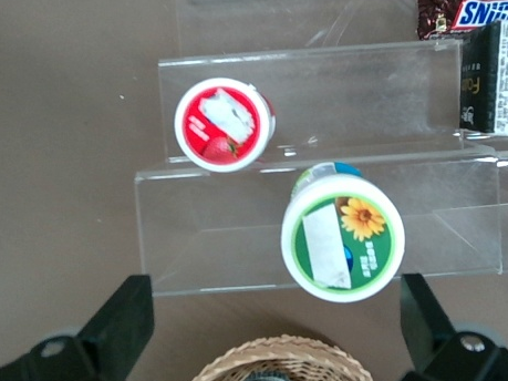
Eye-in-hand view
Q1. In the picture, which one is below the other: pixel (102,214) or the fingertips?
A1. The fingertips

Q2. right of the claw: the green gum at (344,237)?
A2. Yes

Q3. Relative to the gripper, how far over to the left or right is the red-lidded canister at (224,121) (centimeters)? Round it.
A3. Left by 4 centimeters

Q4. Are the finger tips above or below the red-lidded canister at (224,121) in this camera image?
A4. Below

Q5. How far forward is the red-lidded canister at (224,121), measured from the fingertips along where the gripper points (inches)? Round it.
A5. 4 inches

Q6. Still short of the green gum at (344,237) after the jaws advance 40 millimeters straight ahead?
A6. No

